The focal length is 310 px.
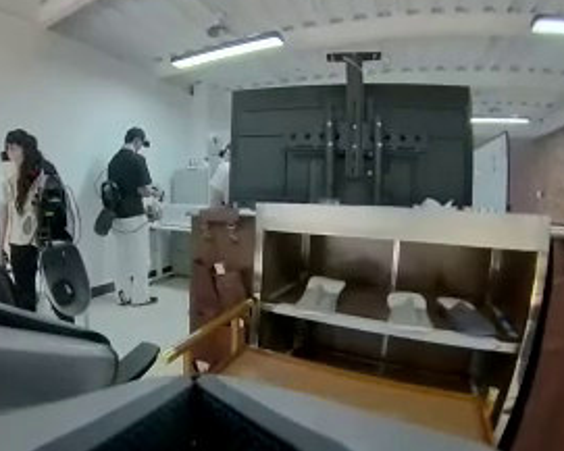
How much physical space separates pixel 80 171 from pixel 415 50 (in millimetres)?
3916

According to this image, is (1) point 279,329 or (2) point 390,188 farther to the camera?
(2) point 390,188

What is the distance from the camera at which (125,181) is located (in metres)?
2.701

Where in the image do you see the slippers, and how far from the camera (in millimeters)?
(321, 292), 974 millimeters

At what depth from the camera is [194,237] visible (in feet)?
3.446

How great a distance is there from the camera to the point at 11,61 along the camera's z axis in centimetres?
183.5

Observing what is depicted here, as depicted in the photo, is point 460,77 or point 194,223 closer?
point 194,223

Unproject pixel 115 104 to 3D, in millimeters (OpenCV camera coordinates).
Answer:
(-1758, -1341, 2955)

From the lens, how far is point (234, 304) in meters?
0.981

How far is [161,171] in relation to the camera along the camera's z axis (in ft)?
12.056

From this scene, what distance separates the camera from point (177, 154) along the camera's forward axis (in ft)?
13.044

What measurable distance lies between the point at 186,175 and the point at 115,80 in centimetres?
141.5

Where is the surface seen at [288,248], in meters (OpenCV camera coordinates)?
(0.024, 0.084, 1.167)

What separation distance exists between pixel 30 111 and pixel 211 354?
2.621 meters

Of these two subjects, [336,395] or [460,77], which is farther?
[460,77]

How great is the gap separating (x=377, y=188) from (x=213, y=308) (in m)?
0.870

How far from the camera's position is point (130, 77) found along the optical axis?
3.130 m

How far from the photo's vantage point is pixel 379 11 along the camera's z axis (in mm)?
2751
